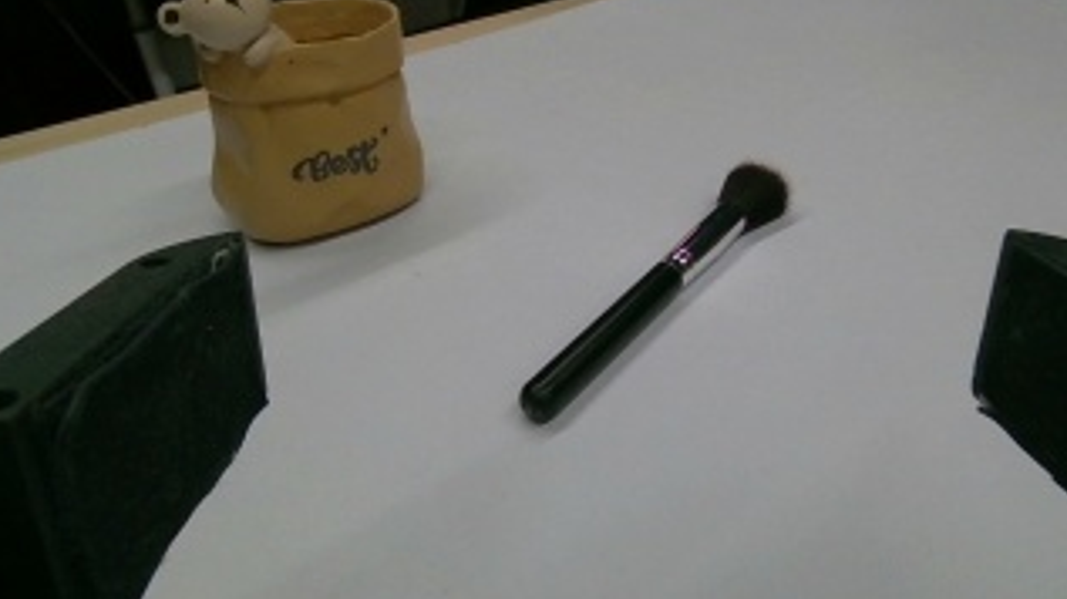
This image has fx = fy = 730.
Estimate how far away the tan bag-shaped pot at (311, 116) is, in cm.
26.5
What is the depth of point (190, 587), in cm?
16.2
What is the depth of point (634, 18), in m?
0.51
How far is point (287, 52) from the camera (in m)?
0.25
